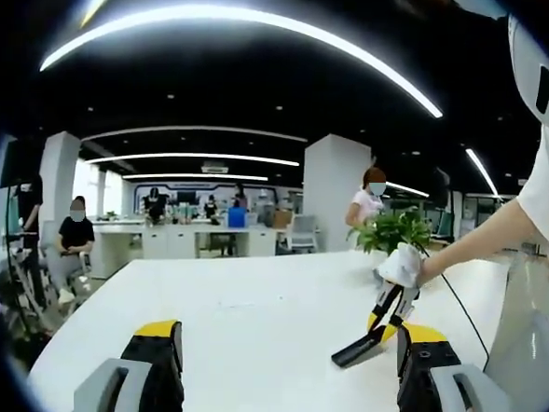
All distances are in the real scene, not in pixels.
[INFO] est. distance pixel [184, 279] to pixel [459, 206]: 6.63 meters.
[INFO] pixel [192, 194] camera range: 5.08 meters.
[INFO] pixel [249, 239] distance to camera: 2.79 meters.
[INFO] 3D distance between pixel [372, 191] and pixel [192, 194]: 4.68 meters.
